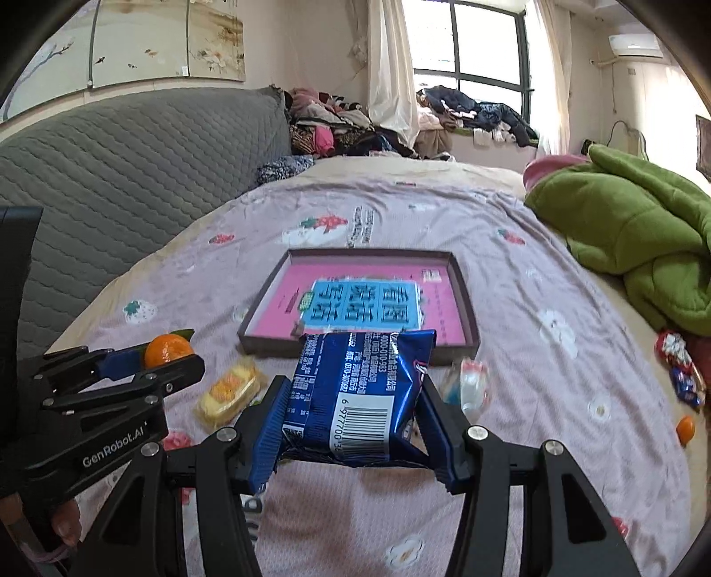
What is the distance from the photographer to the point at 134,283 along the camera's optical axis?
0.491m

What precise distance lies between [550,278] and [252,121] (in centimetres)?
149.3

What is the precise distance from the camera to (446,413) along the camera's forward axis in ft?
0.284

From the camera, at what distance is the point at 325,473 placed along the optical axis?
0.208 m

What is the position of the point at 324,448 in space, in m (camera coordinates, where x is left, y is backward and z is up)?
(0.010, -0.090, -0.050)

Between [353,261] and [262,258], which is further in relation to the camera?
[262,258]

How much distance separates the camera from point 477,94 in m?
2.200

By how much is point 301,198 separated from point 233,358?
2.039 feet

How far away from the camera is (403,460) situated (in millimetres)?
87

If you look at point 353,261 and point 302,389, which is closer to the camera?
point 302,389

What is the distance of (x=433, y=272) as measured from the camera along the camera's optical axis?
0.452m

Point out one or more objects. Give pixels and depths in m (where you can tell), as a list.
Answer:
- clear wrapped sweet [471,386]
- blue snack packet [360,391]: 0.100 m
- small orange [685,429]
- yellow wrapped cake [229,393]: 0.264 m
- tangerine [168,351]: 0.147 m
- tray [465,304]: 0.365 m

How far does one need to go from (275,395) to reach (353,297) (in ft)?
1.062

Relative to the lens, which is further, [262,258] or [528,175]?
[528,175]

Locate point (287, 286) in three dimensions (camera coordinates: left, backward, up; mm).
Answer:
(111, -451, 42)

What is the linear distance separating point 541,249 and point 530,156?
2.578 metres

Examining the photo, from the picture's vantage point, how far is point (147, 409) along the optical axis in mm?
83

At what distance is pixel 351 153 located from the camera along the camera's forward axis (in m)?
1.673
